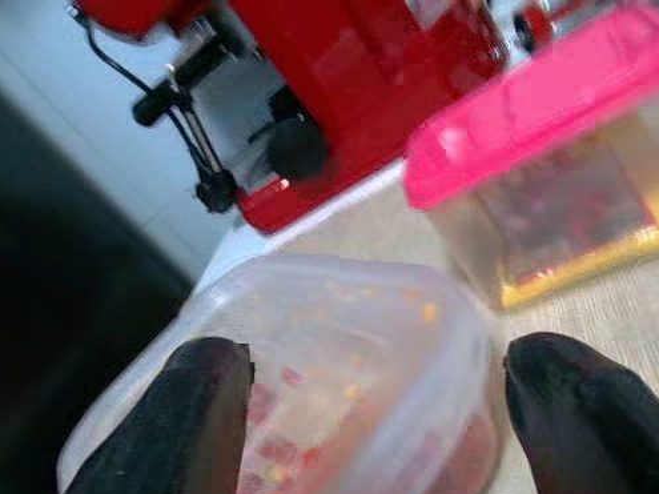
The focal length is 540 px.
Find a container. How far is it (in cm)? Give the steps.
Position in the image: (562, 173)
Endpoints: (521, 65), (620, 263)
Size in the image = √((620 - 521)² + (263 - 65)²) = 221 px
Real size ≈ 8.3 cm
Depth = focal length × real size / size in the image = 540 × 8.3 / 221 = 20.3 cm
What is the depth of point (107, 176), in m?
0.77
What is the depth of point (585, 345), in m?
0.09
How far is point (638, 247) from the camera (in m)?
0.18
